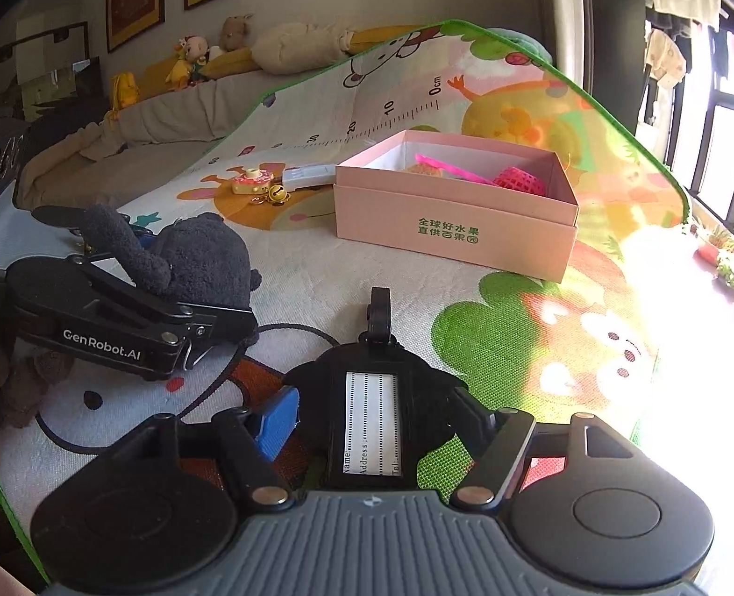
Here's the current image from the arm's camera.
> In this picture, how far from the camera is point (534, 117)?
42.2 cm
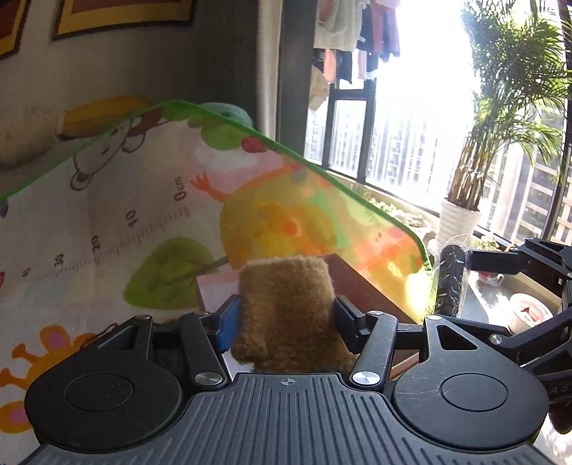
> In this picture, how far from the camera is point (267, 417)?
4.9 cm
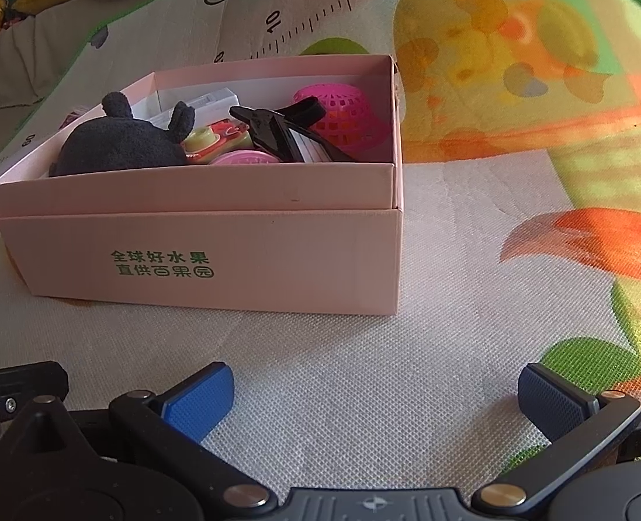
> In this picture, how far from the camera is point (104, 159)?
19.0 cm
